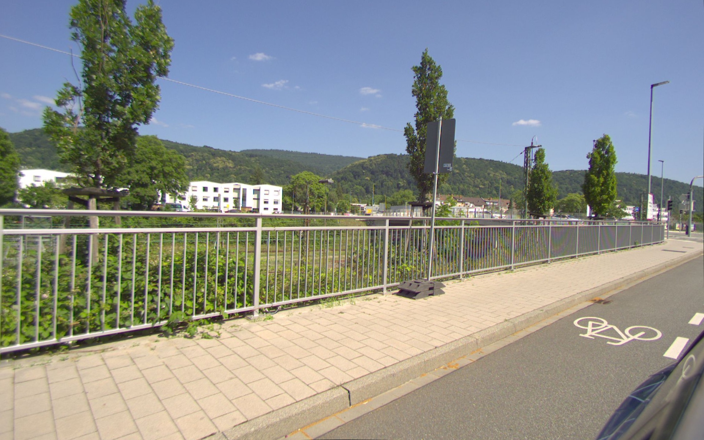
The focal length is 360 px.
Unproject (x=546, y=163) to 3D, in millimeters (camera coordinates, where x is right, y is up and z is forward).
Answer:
(7535, 1909, 13738)

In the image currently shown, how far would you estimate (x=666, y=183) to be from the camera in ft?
163

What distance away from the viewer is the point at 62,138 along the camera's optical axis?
466 centimetres

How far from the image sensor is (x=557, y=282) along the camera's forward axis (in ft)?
25.6

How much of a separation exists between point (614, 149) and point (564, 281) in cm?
1378

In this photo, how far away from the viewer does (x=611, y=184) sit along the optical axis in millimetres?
17923

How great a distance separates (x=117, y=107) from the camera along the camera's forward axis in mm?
4706

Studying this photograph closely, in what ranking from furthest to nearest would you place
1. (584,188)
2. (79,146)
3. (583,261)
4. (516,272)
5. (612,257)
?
1. (584,188)
2. (612,257)
3. (583,261)
4. (516,272)
5. (79,146)

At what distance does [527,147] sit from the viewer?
34199 millimetres

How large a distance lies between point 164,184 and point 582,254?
79445 millimetres

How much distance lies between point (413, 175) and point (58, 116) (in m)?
7.27

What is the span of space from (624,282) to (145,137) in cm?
8416

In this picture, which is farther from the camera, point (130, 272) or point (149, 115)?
point (149, 115)

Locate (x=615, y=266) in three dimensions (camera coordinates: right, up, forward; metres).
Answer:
(7.82, -1.41, 10.61)

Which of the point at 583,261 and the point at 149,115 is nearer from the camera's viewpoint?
the point at 149,115

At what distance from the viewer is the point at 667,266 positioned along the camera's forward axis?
1174 centimetres

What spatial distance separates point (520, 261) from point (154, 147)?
78905 mm

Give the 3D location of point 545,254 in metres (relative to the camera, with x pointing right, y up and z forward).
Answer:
(5.93, -1.12, 10.93)

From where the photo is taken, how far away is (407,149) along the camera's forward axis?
9610mm

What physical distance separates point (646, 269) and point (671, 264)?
330cm

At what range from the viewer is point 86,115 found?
459cm

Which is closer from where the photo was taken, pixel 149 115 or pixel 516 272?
pixel 149 115

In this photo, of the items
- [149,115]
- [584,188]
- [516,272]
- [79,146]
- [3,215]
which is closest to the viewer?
[3,215]
